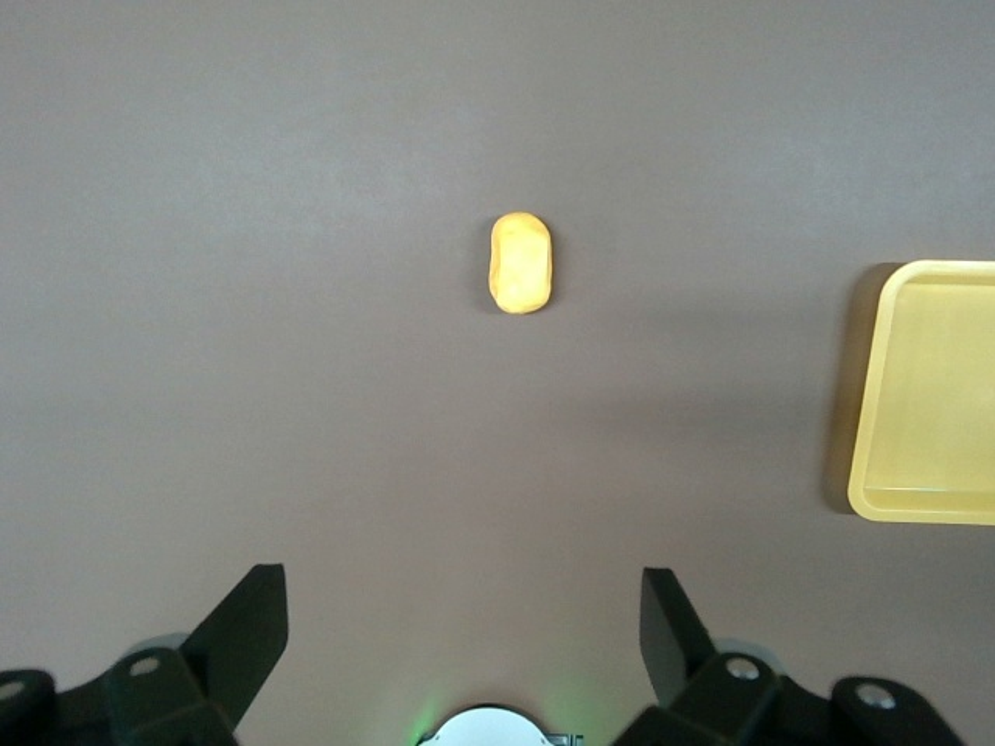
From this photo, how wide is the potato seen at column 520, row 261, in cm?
5.6
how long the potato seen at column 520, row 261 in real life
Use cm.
9.2
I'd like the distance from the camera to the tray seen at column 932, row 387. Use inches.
23.2
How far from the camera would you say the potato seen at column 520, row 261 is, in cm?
53.7
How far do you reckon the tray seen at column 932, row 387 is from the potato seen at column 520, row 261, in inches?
16.8
